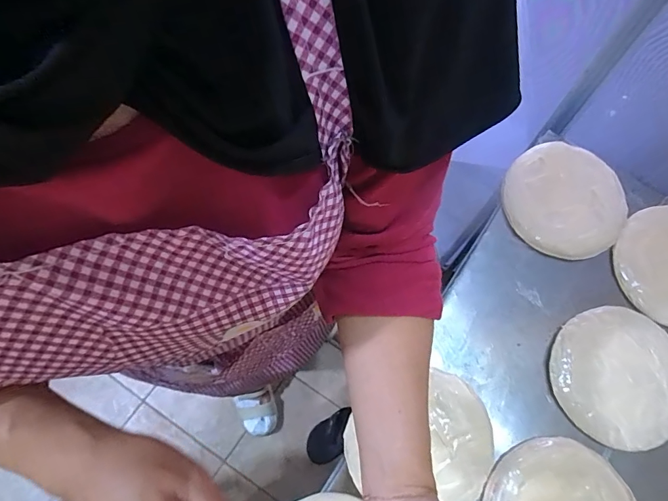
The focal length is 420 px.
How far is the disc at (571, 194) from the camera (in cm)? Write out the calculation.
Edges: (501, 203), (627, 203)
Real size ~ 21.0 cm
Size in pixels = 627 - 501 = 126 px
Depth = focal length * real size / size in pixels = 420 * 21.0 / 126 = 70.0 cm
